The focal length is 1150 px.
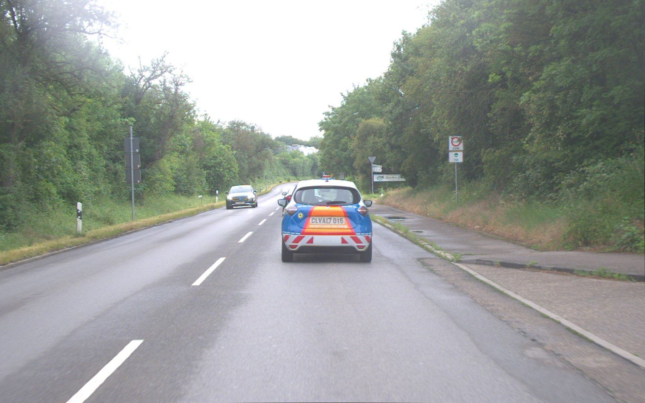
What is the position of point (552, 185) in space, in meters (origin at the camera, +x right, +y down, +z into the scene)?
(6.11, -0.31, 30.37)

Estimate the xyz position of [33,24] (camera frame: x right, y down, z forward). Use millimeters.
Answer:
(-8314, -4986, 33321)

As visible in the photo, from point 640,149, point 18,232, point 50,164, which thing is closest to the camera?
point 640,149

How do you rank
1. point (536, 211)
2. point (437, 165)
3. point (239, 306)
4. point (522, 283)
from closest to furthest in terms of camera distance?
1. point (239, 306)
2. point (522, 283)
3. point (536, 211)
4. point (437, 165)

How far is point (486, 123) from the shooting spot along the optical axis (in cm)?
3985

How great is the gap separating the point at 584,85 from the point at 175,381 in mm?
21220

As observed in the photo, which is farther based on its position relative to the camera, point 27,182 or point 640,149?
point 27,182

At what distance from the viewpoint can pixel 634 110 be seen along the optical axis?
26.2 m

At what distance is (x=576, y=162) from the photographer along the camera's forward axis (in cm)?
2783

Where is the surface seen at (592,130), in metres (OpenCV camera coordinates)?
(6.44, -1.56, 27.23)

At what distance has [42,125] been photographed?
35.7 m

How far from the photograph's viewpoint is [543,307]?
14.2m

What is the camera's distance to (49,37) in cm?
3472

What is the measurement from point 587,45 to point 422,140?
3214cm

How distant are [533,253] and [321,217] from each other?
5.11 m

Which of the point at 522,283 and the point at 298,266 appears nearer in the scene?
the point at 522,283

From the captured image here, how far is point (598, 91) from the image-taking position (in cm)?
2508

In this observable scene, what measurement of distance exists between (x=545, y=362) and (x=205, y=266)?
446 inches

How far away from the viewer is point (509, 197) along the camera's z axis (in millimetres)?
37506

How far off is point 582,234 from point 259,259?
6313 mm

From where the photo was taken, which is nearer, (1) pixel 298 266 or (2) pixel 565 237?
(1) pixel 298 266

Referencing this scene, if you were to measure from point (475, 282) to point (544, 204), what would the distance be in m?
12.5

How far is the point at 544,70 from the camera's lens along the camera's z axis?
97.9ft
